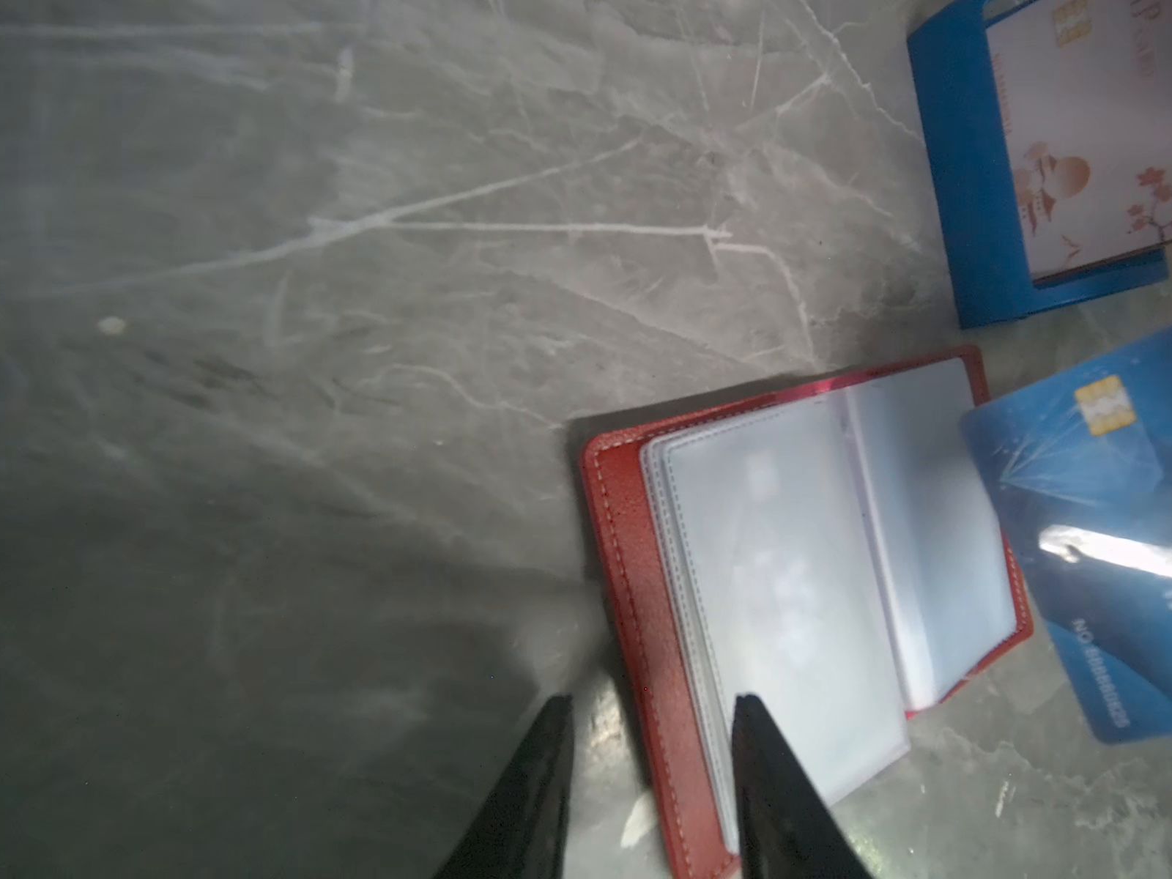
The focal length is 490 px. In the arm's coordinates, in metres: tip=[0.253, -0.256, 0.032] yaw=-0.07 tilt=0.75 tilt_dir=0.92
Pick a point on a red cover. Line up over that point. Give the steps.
Red cover: at (623, 523)
Going straight down, the gripper lands at: (609, 691)
Error right in the picture ≈ 0.000 m
Error up in the picture ≈ 0.036 m
Picture right, in the arm's axes = (cos(yaw), sin(yaw)) = (cos(-0.07), sin(-0.07)) = (0.998, -0.070)
Picture up, in the arm's axes = (-sin(yaw), cos(yaw)) = (0.070, 0.998)
Move = error right × picture right + error up × picture up = 0.000 × (0.998, -0.070) + 0.036 × (0.070, 0.998) = (0.003, 0.036) m
Goal = tip + move = (0.253, -0.256) + (0.003, 0.036) = (0.256, -0.220) m
Length of the move = √(0.003² + 0.036²) = 0.036 m
Lined up already (within 0.02 m)? 0.036 ≥ 0.02, so no
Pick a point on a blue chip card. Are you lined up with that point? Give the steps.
Blue chip card: at (1151, 441)
Going straight down, the gripper lands at: (609, 691)
Error right in the picture ≈ 0.103 m
Error up in the picture ≈ 0.053 m
Picture right, in the arm's axes = (cos(yaw), sin(yaw)) = (cos(-0.07), sin(-0.07)) = (0.998, -0.070)
Picture up, in the arm's axes = (-sin(yaw), cos(yaw)) = (0.070, 0.998)
Move = error right × picture right + error up × picture up = 0.103 × (0.998, -0.070) + 0.053 × (0.070, 0.998) = (0.107, 0.046) m
Goal = tip + move = (0.253, -0.256) + (0.107, 0.046) = (0.360, -0.210) m
Length of the move = √(0.107² + 0.046²) = 0.116 m
Lined up (within 0.02 m)? 0.116 ≥ 0.02, so no
